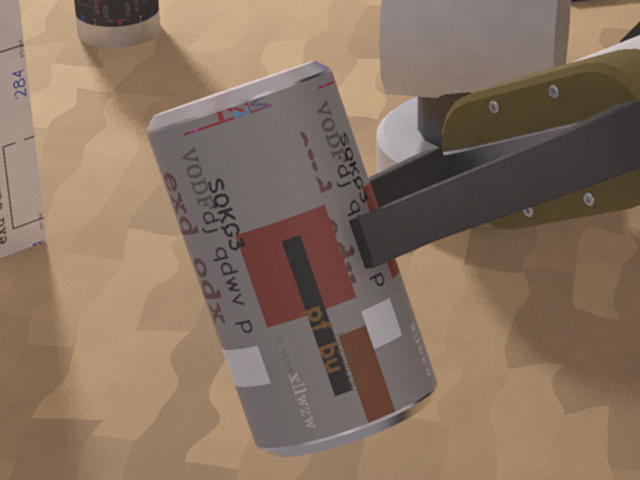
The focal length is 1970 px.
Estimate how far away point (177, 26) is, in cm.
131.9
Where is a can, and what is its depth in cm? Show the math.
Pixel: (292, 262)
Edge pixels: (234, 87), (355, 440)
Span in the image = √((355 - 234)² + (440 - 87)²) = 373 px
Physical span ≈ 12.2 cm
Distance = focal length · physical span / span in the image = 1970 · 12.2 / 373 = 64.4 cm
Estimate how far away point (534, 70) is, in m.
1.028
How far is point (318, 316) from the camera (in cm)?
63.9
